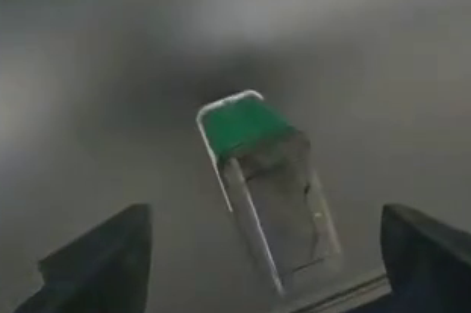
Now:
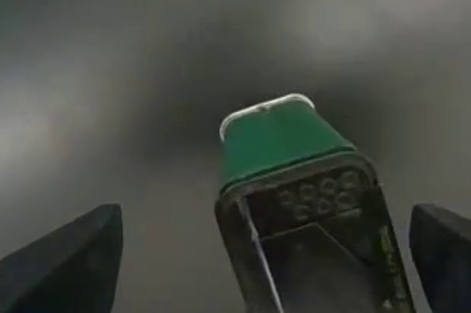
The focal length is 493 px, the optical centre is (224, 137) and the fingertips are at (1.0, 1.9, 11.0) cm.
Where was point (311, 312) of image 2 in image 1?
[275, 221]
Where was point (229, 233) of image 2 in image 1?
[228, 180]
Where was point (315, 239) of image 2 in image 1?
[277, 179]
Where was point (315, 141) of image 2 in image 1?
[272, 124]
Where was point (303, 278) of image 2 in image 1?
[271, 202]
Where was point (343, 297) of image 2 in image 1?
[293, 212]
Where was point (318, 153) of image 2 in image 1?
[275, 131]
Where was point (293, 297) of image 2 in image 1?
[265, 213]
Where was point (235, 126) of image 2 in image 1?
[210, 115]
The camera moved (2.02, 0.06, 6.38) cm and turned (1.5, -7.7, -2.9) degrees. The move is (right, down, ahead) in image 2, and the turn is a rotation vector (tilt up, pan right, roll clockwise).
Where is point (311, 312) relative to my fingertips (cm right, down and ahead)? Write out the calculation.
In image 1: (275, 221)
Lens distortion: small
Corrected for the turn = (275, 221) rotated by (-1.5, 7.7, 2.9) degrees = (339, 241)
Disparity in y = 241 - 312 = -71 px
Pixels from centre = 241 - 137 = 104 px
Depth = (focal length * move down - pixels from centre * move ahead) / disparity = (493 * 0.06 - 104 * 6.38) / (-71) = (29.58 - 663.52) / (-71) = -633.94 / (-71) = 8.9 cm
Right of the camera = (x - centre x) * depth / focal length = (311 - 224) * 8.9 / 493 = 1.6 cm
Down from the camera = (y - centre y) * depth / focal length = (312 - 137) * 8.9 / 493 = 3.2 cm
From the fingertips = (right, down, depth) - fingertips = (1.6, 3.2, 8.9) - (1.0, 1.9, 11.0) = (0.6, 1.3, -2.1) cm
Between the fingers? yes
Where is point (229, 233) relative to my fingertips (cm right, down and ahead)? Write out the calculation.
In image 1: (228, 180)
Lens distortion: small
Corrected for the turn = (228, 180) rotated by (-1.5, 7.7, 2.9) degrees = (292, 195)
Disparity in x = 292 - 229 = 63 px
Pixels from centre = 292 - 224 = 68 px
Depth = (focal length * move right - pixels from centre * move ahead) / disparity = (493 * 2.02 - 68 * 6.38) / 63 = (995.86 - 433.84) / 63 = 562.02 / 63 = 8.9 cm
Right of the camera = (x - centre x) * depth / focal length = (229 - 224) * 8.9 / 493 = 0.1 cm
Down from the camera = (y - centre y) * depth / focal length = (233 - 137) * 8.9 / 493 = 1.7 cm
From the fingertips = (right, down, depth) - fingertips = (0.1, 1.7, 8.9) - (1.0, 1.9, 11.0) = (-0.9, -0.2, -2.1) cm
Between the fingers? yes
